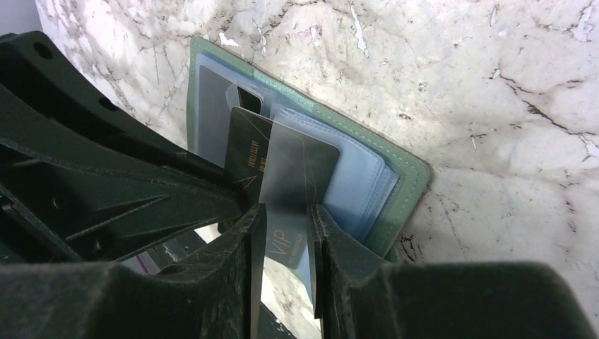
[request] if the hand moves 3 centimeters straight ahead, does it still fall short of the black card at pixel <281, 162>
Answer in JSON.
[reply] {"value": false}
